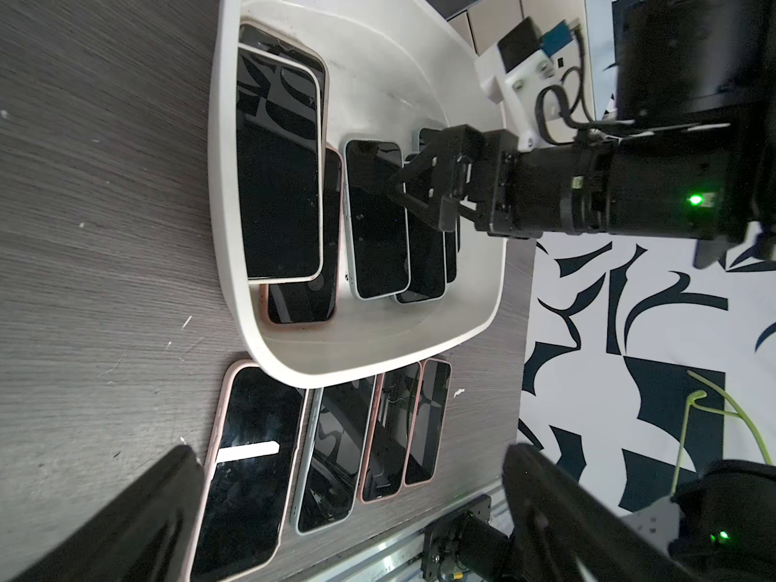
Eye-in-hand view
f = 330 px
- How far forward, along the gripper's axis, is the pink-cased phone near x=238, y=364 from the tips of the jaws?
1. 77 millimeters
2. 44 millimeters
3. 133 millimeters
- 3.
- Which way to the pink-cased phone near x=238, y=364 from the tool tip, left or right?
1. right
2. left
- 2.
